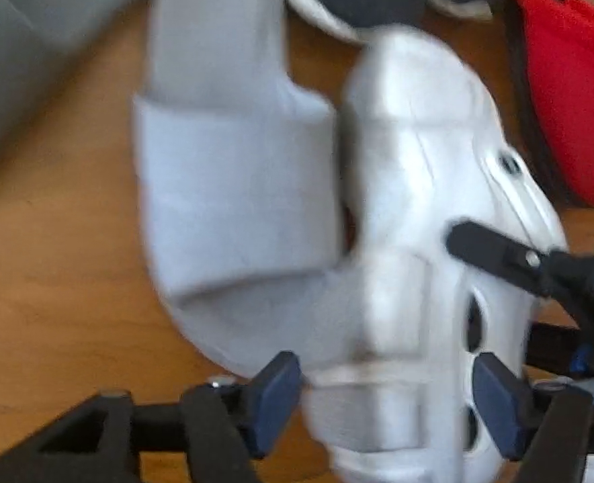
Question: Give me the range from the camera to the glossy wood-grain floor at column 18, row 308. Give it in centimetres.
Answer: 23.7 cm

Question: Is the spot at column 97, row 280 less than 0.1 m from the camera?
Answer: No

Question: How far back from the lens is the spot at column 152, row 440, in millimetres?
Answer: 92 mm

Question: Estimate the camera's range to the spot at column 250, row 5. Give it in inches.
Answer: 11.6 in

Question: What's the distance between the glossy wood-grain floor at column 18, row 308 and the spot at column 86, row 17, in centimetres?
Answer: 15.6 cm

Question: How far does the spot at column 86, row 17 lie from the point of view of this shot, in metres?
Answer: 0.244 m

